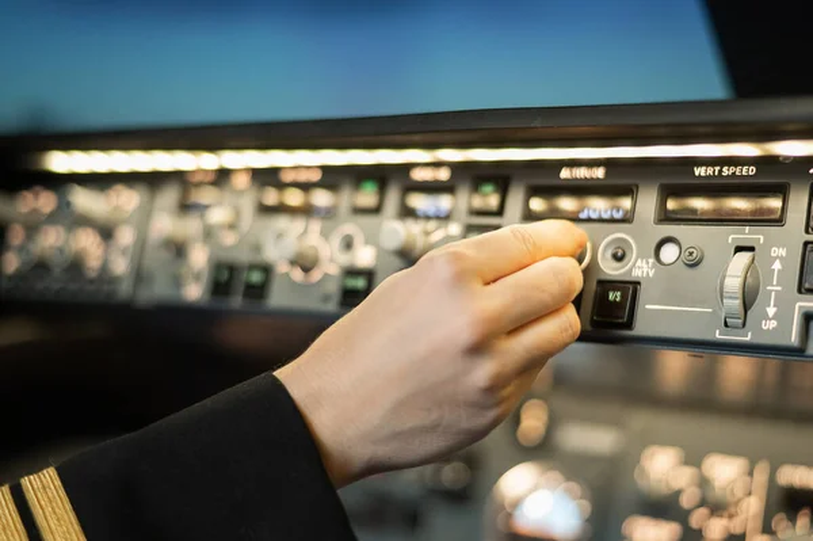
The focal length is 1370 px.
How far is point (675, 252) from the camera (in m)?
0.478
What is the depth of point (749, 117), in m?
0.451
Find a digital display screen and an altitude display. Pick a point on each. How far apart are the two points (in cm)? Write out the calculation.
Digital display screen: at (722, 206), depth ≈ 47.4 cm
Altitude display: at (580, 204), depth ≈ 50.0 cm
Offset across the image ≈ 4.6 cm
Depth offset = 50.0 − 47.4 = 2.6 cm
Total distance = √(offset across the image² + depth offset²) = √(4.6² + 2.6²) = 5.3 cm
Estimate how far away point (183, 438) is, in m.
0.445
